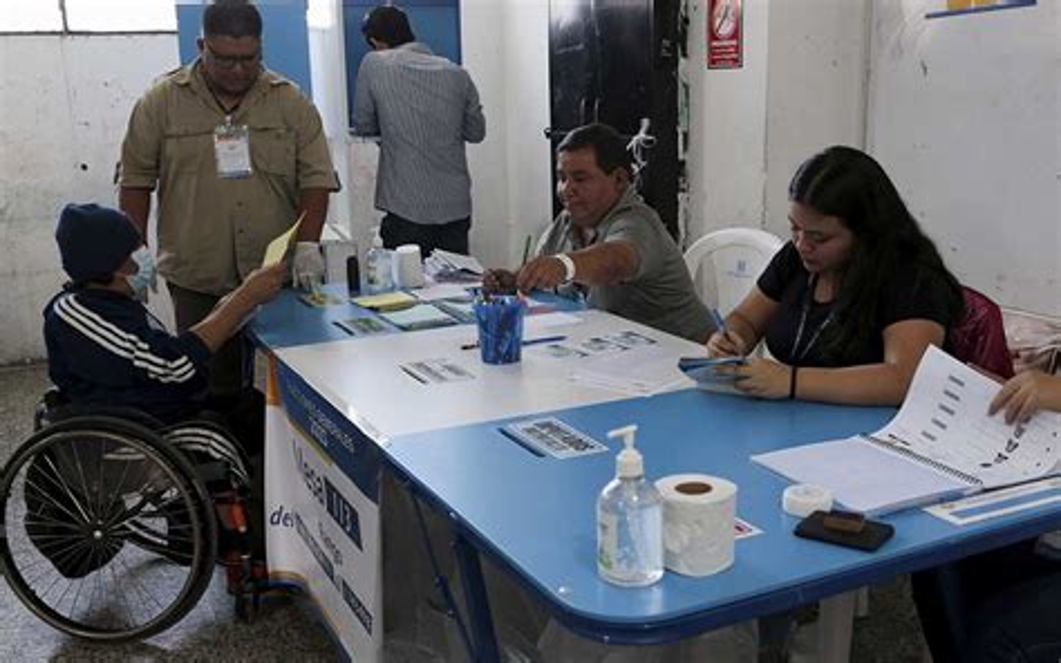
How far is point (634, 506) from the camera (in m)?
1.148
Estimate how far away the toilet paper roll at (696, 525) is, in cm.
116.8
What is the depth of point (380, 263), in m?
3.107
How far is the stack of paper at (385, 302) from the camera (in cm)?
286.5
